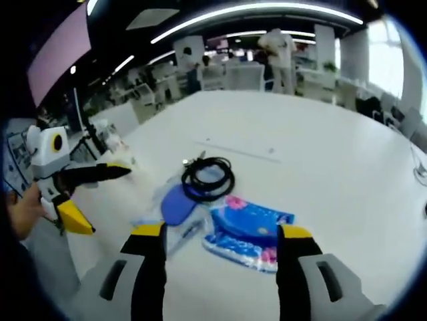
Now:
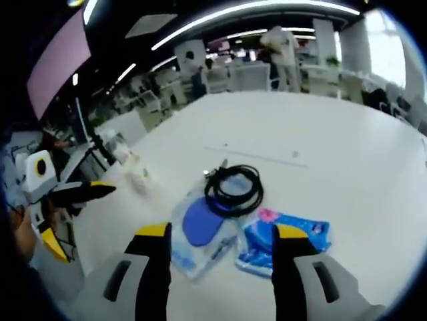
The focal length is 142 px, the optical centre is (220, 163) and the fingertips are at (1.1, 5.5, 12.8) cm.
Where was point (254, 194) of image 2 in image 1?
[225, 183]
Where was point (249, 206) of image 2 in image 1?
[220, 194]
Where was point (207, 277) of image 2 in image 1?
[178, 254]
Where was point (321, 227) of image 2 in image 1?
[286, 218]
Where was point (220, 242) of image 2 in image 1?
[191, 223]
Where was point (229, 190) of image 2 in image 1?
[204, 179]
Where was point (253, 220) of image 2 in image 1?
[221, 205]
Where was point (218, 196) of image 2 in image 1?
[194, 184]
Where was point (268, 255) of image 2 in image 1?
[232, 239]
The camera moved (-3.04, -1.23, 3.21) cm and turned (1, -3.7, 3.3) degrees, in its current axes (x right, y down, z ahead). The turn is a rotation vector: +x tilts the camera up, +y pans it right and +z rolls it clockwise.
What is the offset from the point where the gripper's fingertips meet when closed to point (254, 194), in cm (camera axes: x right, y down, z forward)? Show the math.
Match in image 1: (225, 183)
Lens distortion: too large to triangulate
Depth ≈ 26.0 cm
Right of the camera ≈ 6.6 cm
Down from the camera ≈ 6.0 cm
From the fingertips = (right, down, depth) − fingertips = (6.6, 6.0, 26.0) − (1.1, 5.5, 12.8) = (5.5, 0.5, 13.2) cm
Would the fingertips close on that exact spot? no
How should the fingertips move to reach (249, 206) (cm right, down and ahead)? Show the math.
Match in image 1: (220, 194)
Lens distortion: too large to triangulate
Depth ≈ 23.4 cm
Right of the camera ≈ 5.1 cm
Down from the camera ≈ 7.6 cm
From the fingertips = (right, down, depth) − fingertips = (5.1, 7.6, 23.4) − (1.1, 5.5, 12.8) = (4.0, 2.1, 10.6) cm
Would the fingertips close on that exact spot? no
